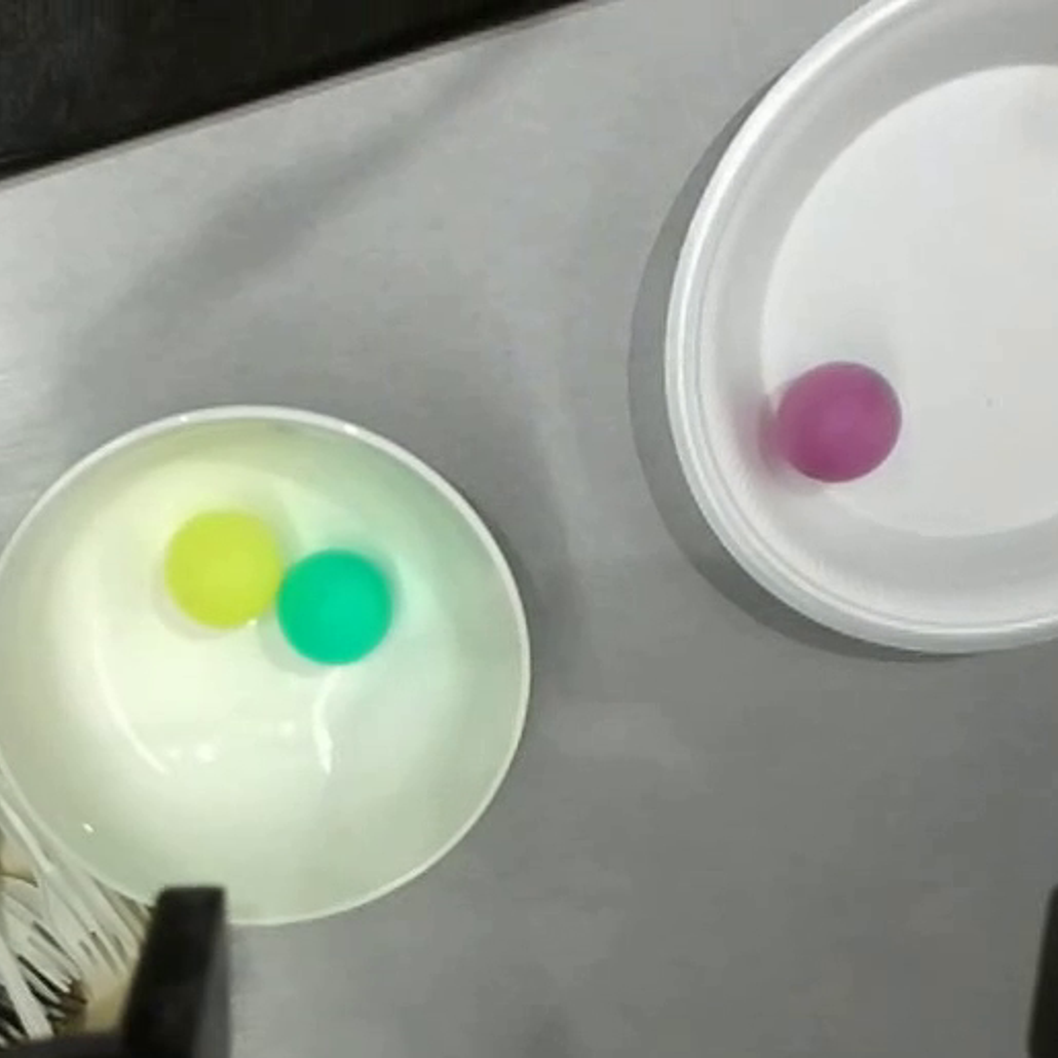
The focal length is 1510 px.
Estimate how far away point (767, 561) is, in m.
0.522
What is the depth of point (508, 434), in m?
0.525
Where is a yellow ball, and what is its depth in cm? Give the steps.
Position in the image: (222, 570)
Opposite edges: (161, 570), (282, 570)
Apparent size = 282 − 161 = 121 px
Real size ≈ 4.1 cm
Depth = focal length × real size ÷ apparent size = 1510 × 4.1 ÷ 121 = 51.2 cm
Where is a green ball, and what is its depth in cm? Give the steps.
Position in the image: (335, 611)
Opposite edges: (276, 607), (395, 607)
Apparent size = 395 − 276 = 119 px
Real size ≈ 4.0 cm
Depth = focal length × real size ÷ apparent size = 1510 × 4.0 ÷ 119 = 50.8 cm
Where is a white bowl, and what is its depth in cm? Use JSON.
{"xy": [247, 802], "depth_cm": 54.8}
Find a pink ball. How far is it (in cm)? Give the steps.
Position in the image: (841, 424)
Opposite edges: (774, 400), (894, 443)
Apparent size = √((894 − 774)² + (443 − 400)²) = 127 px
Real size ≈ 4.2 cm
Depth = focal length × real size ÷ apparent size = 1510 × 4.2 ÷ 127 = 49.9 cm
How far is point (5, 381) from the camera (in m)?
0.513
